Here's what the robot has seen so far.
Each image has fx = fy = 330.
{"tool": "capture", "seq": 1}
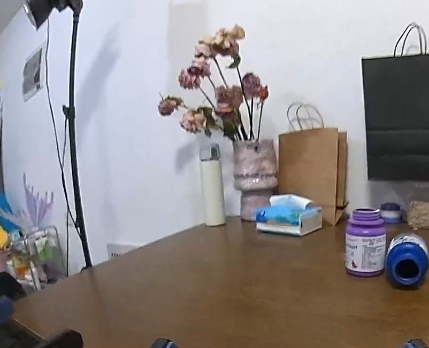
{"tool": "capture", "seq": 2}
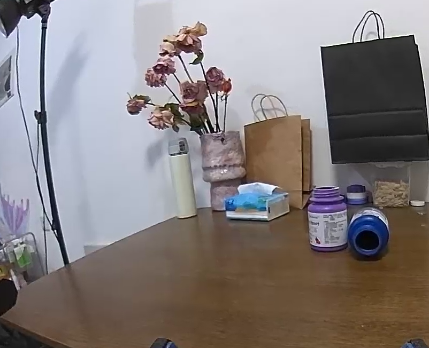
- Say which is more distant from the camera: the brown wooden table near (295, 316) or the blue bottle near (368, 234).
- The blue bottle is more distant.
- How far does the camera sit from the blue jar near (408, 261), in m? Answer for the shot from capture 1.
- The camera is 0.382 metres from the blue jar near (408, 261).
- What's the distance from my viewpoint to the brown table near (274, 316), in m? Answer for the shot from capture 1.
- Somewhere near 0.356 metres.
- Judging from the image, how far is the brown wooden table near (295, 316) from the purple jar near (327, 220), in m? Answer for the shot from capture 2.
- About 0.209 metres apart.
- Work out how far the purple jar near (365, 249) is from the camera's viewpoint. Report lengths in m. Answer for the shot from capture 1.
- It's roughly 0.429 metres from the lens.
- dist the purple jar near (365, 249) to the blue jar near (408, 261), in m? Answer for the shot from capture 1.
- The distance is about 0.065 metres.
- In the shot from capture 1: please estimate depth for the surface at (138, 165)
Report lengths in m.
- About 1.384 metres from the camera.
